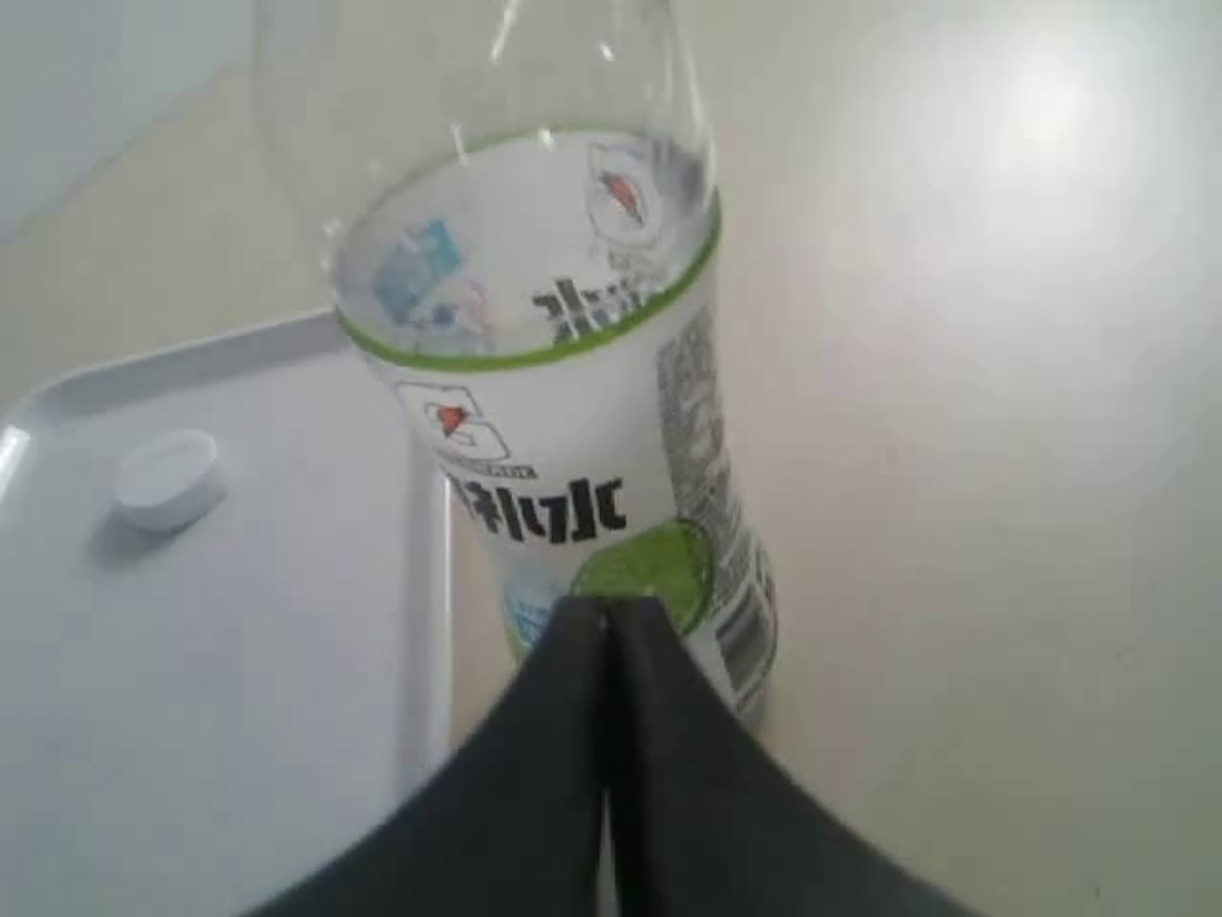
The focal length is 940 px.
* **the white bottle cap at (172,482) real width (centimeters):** 3.9
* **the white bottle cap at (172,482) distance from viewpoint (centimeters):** 35.1
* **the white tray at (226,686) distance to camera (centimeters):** 29.6
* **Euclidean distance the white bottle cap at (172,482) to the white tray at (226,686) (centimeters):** 9.2
